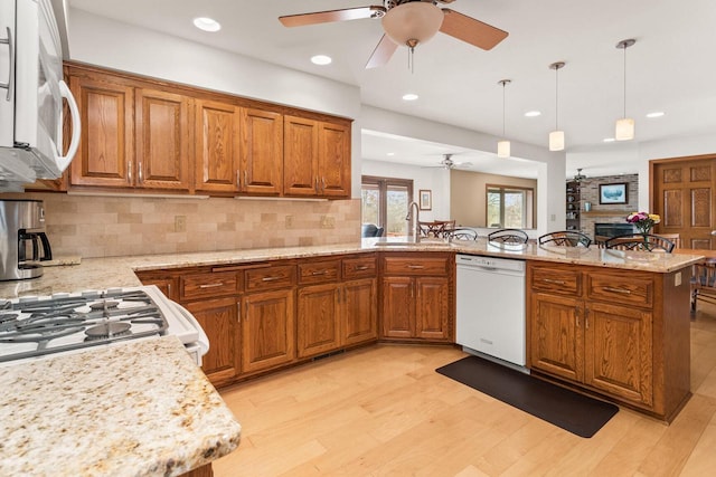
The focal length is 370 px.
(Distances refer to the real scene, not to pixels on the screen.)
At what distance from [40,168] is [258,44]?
7.43 feet

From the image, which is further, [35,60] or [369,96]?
[369,96]

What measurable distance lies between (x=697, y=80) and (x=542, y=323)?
302cm

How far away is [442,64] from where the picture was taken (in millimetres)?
3172

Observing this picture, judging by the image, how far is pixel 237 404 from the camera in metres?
2.36

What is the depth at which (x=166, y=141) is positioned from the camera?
262 centimetres

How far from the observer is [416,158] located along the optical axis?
7906 millimetres

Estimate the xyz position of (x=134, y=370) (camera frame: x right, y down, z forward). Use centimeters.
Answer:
(-42, 25, 71)

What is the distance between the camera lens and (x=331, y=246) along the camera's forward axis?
3443 mm

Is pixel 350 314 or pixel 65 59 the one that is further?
pixel 350 314

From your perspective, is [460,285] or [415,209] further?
[415,209]

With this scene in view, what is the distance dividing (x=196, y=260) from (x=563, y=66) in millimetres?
3348

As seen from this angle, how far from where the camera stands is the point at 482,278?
297 centimetres

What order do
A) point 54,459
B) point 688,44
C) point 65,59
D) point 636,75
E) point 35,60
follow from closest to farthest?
point 54,459, point 35,60, point 65,59, point 688,44, point 636,75

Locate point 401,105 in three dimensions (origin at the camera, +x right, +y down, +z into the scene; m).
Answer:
(0.50, -1.54, 4.32)

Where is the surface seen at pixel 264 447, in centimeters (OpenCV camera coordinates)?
(-48, 108, 193)

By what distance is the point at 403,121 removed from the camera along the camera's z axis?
4.67 m

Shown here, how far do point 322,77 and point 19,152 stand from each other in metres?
3.05

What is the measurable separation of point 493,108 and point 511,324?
110 inches

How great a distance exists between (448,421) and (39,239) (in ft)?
8.72

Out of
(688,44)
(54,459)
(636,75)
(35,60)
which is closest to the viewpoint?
(54,459)

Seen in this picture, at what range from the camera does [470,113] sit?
4.66 meters

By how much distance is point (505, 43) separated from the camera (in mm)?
2799
